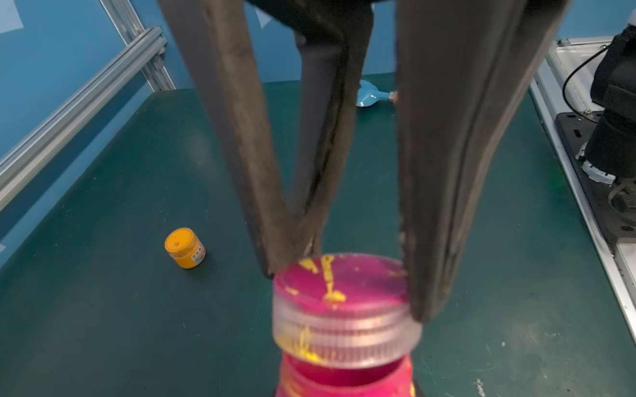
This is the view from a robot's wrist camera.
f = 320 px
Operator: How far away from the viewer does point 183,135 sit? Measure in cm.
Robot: I'd estimate 57 centimeters.
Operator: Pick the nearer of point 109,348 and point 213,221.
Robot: Point 109,348, it seems.
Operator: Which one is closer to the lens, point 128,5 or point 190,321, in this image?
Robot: Point 190,321 is closer to the camera.
